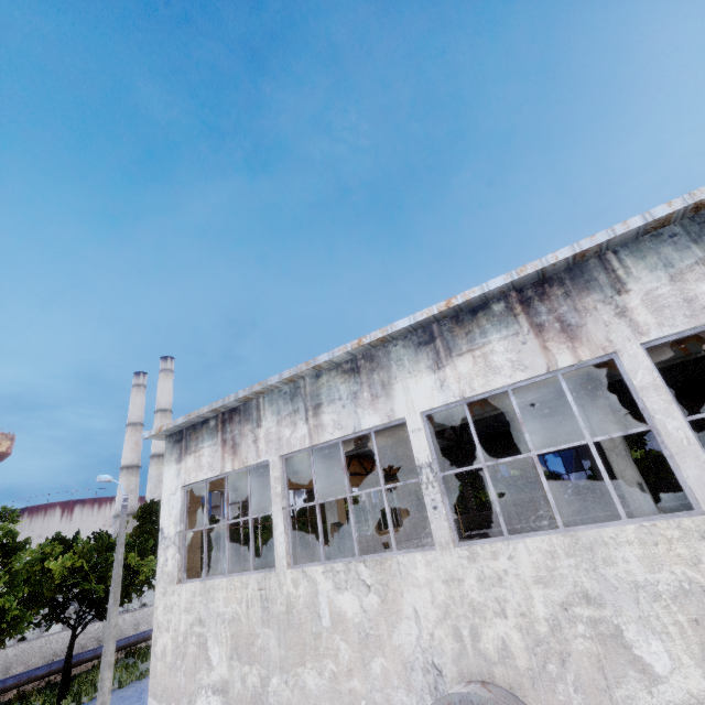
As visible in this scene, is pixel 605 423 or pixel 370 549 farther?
pixel 370 549

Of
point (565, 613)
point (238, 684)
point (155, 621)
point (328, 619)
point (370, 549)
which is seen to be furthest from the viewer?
point (370, 549)

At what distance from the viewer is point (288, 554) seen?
8.47 meters

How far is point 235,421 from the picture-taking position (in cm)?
1070

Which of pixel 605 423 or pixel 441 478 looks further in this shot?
pixel 605 423

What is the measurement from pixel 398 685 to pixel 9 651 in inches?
1198

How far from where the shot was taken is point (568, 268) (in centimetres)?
697

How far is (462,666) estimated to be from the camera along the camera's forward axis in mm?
5973

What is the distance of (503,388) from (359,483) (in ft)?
53.1

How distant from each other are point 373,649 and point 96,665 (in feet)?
98.1

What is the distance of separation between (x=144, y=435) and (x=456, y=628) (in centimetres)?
1106

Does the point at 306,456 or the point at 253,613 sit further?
the point at 306,456

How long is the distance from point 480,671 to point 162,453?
163ft

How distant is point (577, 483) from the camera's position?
78.9 m

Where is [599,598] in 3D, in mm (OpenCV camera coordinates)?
(3743, 3727, 5336)

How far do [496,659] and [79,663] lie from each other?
30954 millimetres

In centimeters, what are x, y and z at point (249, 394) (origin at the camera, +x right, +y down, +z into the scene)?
(-298, 123, 1020)

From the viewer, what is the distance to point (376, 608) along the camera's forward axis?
698 cm

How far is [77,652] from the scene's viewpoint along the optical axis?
81.7ft

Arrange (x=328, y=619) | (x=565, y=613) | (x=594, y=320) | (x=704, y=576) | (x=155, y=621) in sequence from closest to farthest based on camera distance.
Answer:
(x=704, y=576) < (x=565, y=613) < (x=594, y=320) < (x=328, y=619) < (x=155, y=621)

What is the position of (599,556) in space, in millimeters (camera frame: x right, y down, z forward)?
(3839, 3172, 5473)

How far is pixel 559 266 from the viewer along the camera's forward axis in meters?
6.87

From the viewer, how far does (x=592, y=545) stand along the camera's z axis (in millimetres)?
5559
